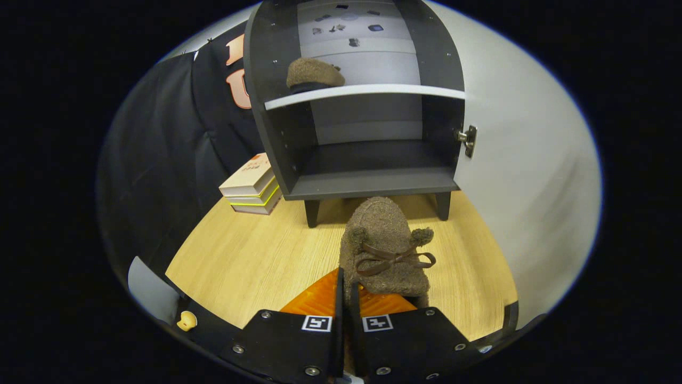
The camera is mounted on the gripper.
Input: Along the viewing direction, how far away is the spot at (x=314, y=121)? A rough figure will do.
Output: 486 millimetres
Input: Estimate how far the wooden floor near (x=250, y=261) lies from the dark shoe cabinet near (x=367, y=184) in the physical scene. A rough figure will do.
Output: 322 millimetres
Input: How far is the wooden floor near (x=250, y=261) from me, looking through this camera? A rough figure will do.
Output: 331 millimetres
Input: Say the depth of the spot at (x=468, y=185). A rough figure will do.
Output: 238 millimetres
